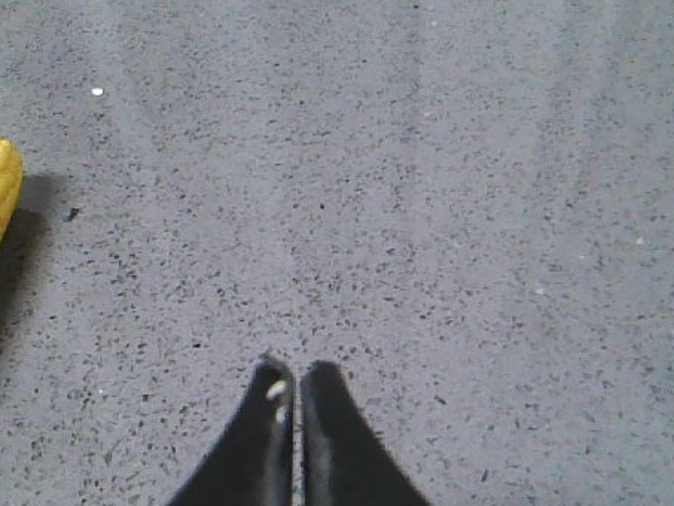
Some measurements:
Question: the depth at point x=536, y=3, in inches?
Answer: 17.0 in.

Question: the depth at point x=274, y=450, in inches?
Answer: 3.5 in.

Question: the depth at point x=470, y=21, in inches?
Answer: 16.6 in.

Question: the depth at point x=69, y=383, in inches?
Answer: 10.2 in.

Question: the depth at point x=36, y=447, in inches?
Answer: 9.6 in.

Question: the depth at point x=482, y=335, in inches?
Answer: 10.6 in.

